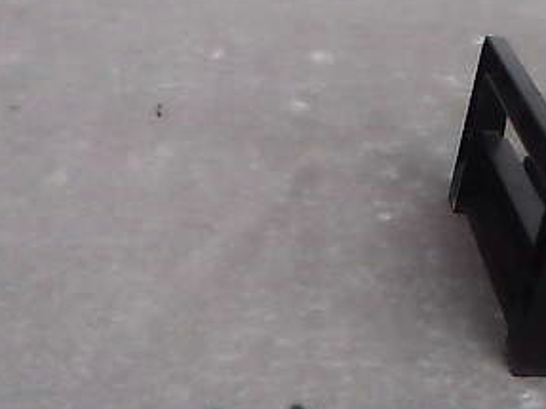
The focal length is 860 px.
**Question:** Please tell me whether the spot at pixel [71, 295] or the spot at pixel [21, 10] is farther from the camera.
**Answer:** The spot at pixel [21, 10]

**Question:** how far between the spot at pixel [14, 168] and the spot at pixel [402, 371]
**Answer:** 21.0 centimeters

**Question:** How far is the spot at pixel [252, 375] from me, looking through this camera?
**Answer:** 29.5 centimeters

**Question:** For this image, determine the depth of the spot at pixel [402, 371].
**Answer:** 30.2 centimeters

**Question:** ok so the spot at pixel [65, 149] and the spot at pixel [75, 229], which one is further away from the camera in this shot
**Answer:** The spot at pixel [65, 149]

